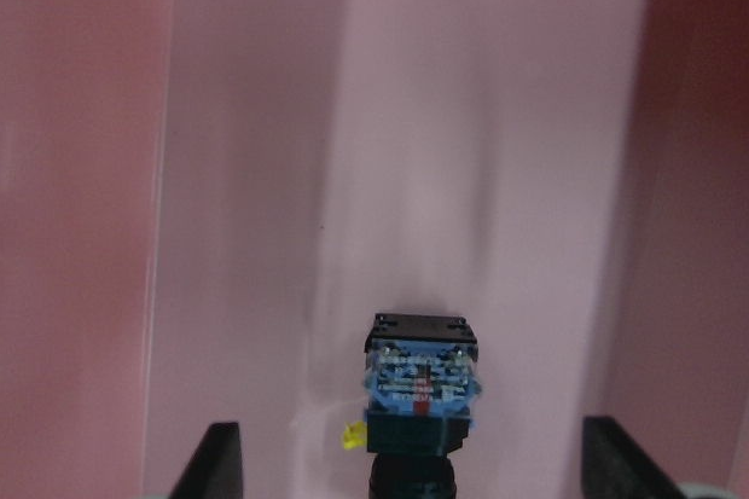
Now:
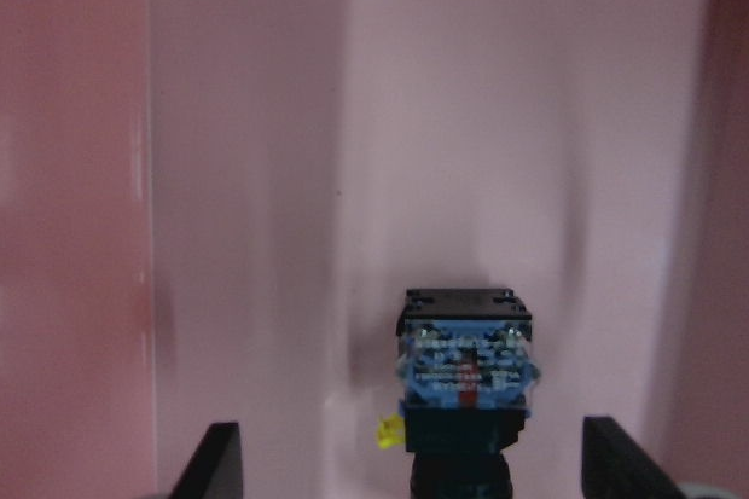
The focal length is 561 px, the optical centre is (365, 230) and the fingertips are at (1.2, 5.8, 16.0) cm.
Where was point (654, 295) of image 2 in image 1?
[582, 328]
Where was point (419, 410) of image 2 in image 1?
[380, 416]
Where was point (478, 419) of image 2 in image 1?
[429, 426]
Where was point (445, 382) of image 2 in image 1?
[402, 393]
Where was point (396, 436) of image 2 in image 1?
[359, 439]
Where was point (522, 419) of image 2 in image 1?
[466, 428]
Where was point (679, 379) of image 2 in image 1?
[601, 401]
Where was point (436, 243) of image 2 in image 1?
[403, 275]
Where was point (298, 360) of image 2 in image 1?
[278, 371]
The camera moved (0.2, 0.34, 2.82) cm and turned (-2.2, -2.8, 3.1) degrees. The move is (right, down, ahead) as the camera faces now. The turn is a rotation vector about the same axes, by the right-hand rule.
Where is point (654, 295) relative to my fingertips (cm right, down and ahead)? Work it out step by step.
In image 1: (582, 328)
Lens distortion: small
Without the rotation = (582, 328) rotated by (2.2, 2.8, -3.1) degrees = (617, 295)
Disparity in x = 617 - 654 = -37 px
Pixels from centre = 617 - 365 = 252 px
Depth = (focal length * move right - pixels from centre * move ahead) / disparity = (561 * 0.2 - 252 * 2.82) / (-37) = (112.2 - 710.64) / (-37) = -598.44 / (-37) = 16.2 cm
Right of the camera = (x - centre x) * depth / focal length = (654 - 365) * 16.2 / 561 = 8.3 cm
Down from the camera = (y - centre y) * depth / focal length = (295 - 230) * 16.2 / 561 = 1.9 cm
From the fingertips = (right, down, depth) - fingertips = (8.3, 1.9, 16.2) - (1.2, 5.8, 16.0) = (7.1, -3.9, 0.2) cm
Between the fingers? no
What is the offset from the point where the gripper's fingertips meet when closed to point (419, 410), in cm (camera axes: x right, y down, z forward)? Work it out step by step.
In image 1: (380, 416)
Lens distortion: small
Without the rotation = (380, 416) rotated by (2.2, 2.8, -3.1) degrees = (417, 391)
Disparity in y = 391 - 410 = -19 px
Pixels from centre = 391 - 230 = 161 px
Depth = (focal length * move down - pixels from centre * move ahead) / disparity = (561 * 0.34 - 161 * 2.82) / (-19) = (190.74 - 454.02) / (-19) = -263.28 / (-19) = 13.9 cm
Right of the camera = (x - centre x) * depth / focal length = (419 - 365) * 13.9 / 561 = 1.3 cm
Down from the camera = (y - centre y) * depth / focal length = (410 - 230) * 13.9 / 561 = 4.5 cm
From the fingertips = (right, down, depth) - fingertips = (1.3, 4.5, 13.9) - (1.2, 5.8, 16.0) = (0.1, -1.3, -2.1) cm
Between the fingers? maybe
